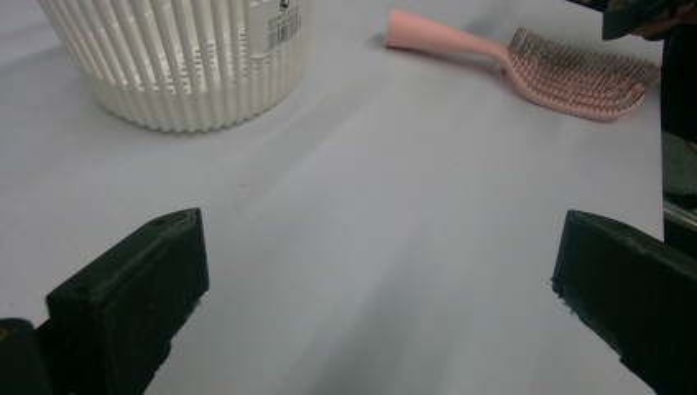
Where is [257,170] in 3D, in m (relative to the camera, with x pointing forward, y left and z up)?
(0.208, 0.053, 0.016)

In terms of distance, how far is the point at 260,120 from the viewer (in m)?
0.23

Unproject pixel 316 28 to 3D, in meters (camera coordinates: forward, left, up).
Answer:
(0.325, 0.029, 0.154)

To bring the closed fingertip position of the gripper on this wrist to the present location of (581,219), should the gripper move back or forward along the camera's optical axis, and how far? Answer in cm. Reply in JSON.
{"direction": "back", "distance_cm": 3.5}

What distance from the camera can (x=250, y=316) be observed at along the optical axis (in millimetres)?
156

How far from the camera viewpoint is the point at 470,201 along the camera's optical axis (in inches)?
8.57

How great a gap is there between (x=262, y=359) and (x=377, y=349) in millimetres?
49

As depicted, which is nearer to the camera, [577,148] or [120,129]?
[120,129]

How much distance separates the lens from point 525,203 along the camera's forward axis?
224mm

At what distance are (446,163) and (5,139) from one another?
25.8 cm

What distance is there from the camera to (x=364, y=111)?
10.18 inches

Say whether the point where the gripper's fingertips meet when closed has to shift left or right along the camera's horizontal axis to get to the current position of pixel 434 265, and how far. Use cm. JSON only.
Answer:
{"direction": "right", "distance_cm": 3.5}

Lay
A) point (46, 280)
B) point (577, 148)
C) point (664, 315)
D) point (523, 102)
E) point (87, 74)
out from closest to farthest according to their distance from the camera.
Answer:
point (664, 315) → point (46, 280) → point (87, 74) → point (577, 148) → point (523, 102)

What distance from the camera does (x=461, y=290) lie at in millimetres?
179

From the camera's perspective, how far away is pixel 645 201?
242 mm

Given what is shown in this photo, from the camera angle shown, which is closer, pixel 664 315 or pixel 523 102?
pixel 664 315

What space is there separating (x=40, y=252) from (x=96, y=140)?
0.07 meters

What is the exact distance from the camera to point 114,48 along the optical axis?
0.17m

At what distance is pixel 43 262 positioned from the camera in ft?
0.52

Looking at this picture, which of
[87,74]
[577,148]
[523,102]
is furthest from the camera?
[523,102]

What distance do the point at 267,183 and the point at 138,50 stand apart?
0.09m

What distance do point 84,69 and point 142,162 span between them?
2.19 inches

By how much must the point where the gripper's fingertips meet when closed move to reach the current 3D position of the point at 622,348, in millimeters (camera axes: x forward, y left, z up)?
(-42, -45, -23)

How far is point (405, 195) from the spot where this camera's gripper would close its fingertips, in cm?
10.4

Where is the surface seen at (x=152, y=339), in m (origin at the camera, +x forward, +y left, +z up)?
(0.068, 0.038, -0.027)

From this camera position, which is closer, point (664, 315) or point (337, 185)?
point (664, 315)

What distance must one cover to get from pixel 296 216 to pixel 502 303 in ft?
0.38
